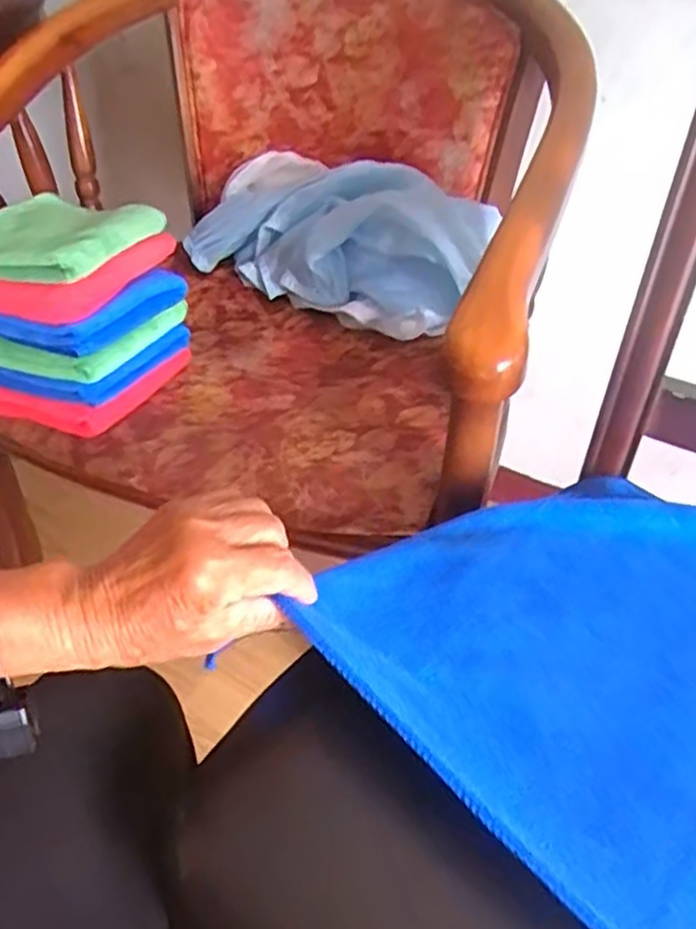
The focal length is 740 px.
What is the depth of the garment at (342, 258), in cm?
87.1
